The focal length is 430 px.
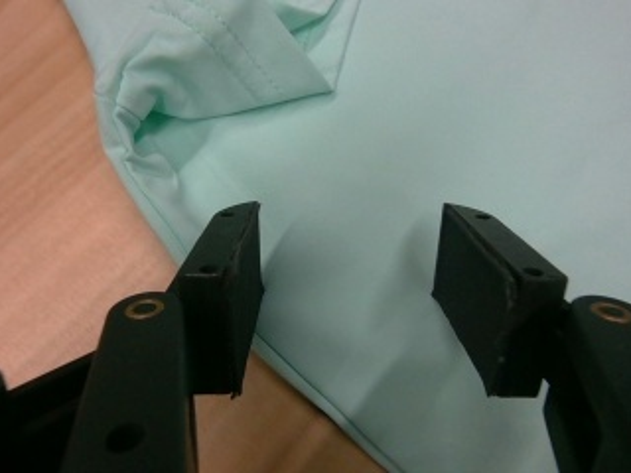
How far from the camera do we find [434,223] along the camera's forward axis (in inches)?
4.29

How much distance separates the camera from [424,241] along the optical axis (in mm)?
107

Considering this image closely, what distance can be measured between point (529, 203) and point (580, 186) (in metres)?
0.018

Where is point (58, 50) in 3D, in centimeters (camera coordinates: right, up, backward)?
(-8.3, 6.0, -13.7)

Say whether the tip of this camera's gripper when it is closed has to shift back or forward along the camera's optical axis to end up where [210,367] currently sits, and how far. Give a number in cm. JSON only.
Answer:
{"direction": "back", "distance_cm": 3.7}

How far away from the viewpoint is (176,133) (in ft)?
0.399

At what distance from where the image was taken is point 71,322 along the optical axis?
106 mm

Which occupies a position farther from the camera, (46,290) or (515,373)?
(46,290)

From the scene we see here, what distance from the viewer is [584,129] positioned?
5.10 inches

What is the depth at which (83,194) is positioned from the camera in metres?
0.119

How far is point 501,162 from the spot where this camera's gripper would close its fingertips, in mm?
51

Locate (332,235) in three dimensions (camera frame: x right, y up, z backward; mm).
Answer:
(4, 0, -107)

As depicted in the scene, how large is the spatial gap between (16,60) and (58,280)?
78 millimetres

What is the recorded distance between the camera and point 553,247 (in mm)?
106

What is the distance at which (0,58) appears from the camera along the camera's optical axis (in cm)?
13.6

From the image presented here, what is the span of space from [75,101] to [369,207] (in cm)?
9.5

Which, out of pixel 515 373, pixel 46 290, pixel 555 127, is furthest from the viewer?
pixel 555 127

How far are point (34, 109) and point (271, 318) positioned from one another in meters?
0.099

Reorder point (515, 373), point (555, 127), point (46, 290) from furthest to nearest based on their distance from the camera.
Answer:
1. point (555, 127)
2. point (46, 290)
3. point (515, 373)

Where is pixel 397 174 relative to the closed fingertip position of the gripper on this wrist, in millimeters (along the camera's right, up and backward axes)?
(12, 24, -2)

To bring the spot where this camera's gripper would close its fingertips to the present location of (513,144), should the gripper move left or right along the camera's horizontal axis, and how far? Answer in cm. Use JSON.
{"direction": "right", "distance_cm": 4.8}

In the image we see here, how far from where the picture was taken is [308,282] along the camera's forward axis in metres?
0.102

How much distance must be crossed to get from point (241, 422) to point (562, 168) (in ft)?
0.359

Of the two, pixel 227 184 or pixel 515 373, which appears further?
pixel 227 184

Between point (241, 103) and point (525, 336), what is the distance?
0.312 feet

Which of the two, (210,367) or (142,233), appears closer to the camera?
(210,367)

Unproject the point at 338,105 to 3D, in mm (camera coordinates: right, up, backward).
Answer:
(7, 39, -128)
